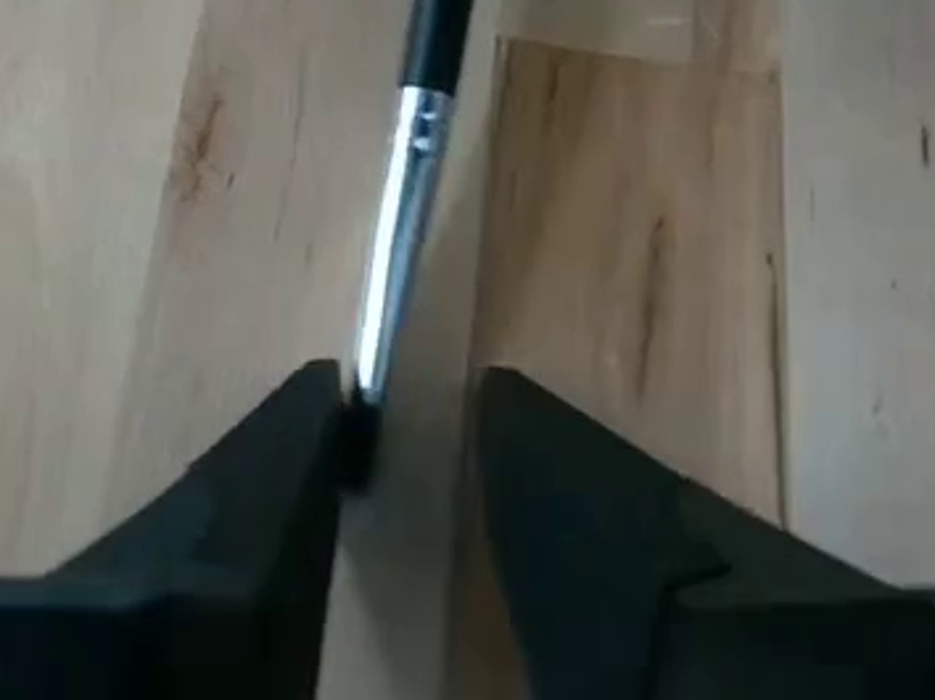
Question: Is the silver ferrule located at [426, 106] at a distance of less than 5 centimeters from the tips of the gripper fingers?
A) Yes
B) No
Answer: A) Yes

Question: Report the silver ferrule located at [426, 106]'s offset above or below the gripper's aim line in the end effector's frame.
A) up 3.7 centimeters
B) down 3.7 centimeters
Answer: A) up 3.7 centimeters

